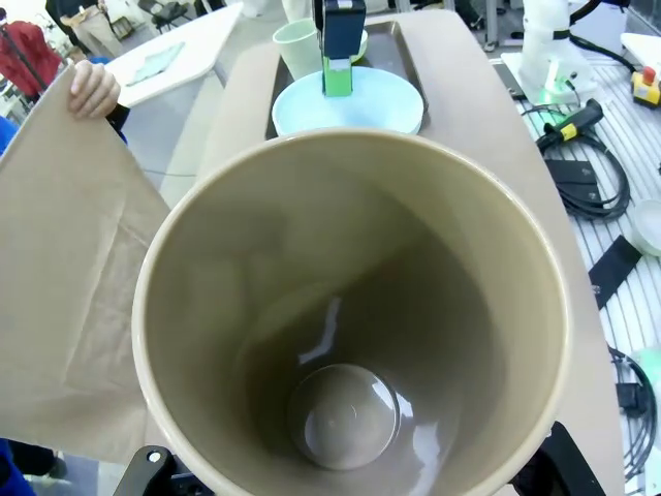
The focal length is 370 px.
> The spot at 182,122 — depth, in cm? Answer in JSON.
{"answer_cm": 264.1}
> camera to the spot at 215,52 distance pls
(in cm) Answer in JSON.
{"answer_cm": 104.2}
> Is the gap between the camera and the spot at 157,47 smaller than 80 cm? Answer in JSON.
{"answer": false}
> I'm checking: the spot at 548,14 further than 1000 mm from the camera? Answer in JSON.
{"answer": false}
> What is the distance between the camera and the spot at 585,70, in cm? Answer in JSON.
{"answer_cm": 68.5}
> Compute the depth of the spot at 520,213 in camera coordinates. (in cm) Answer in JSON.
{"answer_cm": 9.4}
